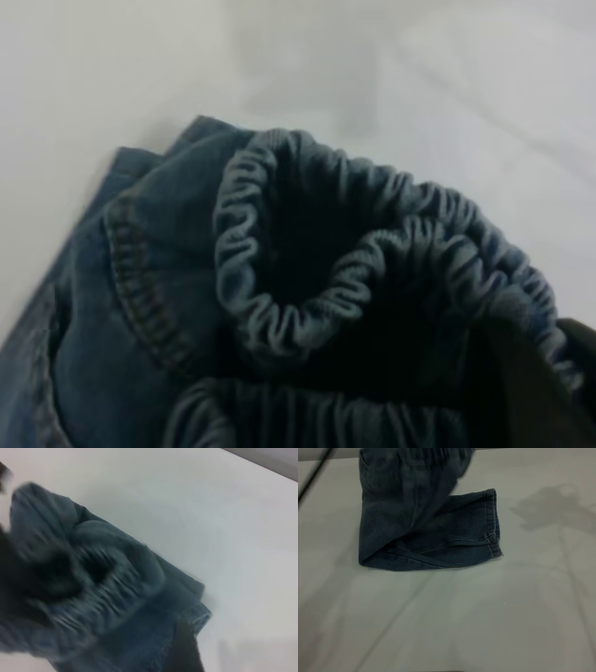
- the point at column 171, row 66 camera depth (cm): 35.0
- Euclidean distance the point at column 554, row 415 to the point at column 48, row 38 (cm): 34.4
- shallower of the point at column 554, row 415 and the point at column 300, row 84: point at column 554, row 415
